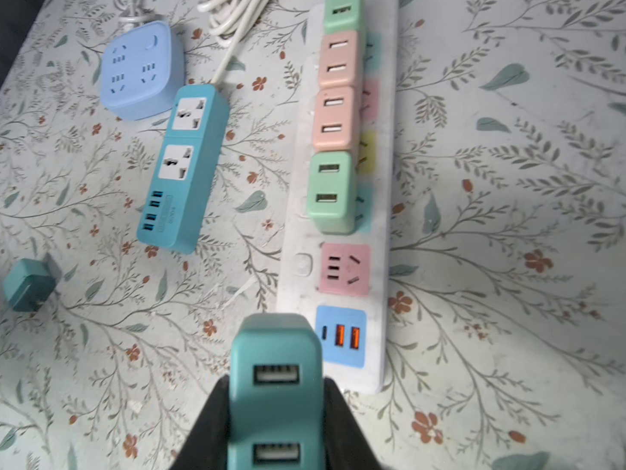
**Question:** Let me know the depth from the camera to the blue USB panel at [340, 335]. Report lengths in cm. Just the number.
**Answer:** 20.0

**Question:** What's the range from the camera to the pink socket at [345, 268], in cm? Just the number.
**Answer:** 20.9

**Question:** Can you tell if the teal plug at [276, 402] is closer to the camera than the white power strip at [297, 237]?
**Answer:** yes

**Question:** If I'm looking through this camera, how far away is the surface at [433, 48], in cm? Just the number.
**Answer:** 26.3

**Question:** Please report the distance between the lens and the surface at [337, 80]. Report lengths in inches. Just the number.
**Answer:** 7.5

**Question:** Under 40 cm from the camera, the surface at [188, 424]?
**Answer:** yes

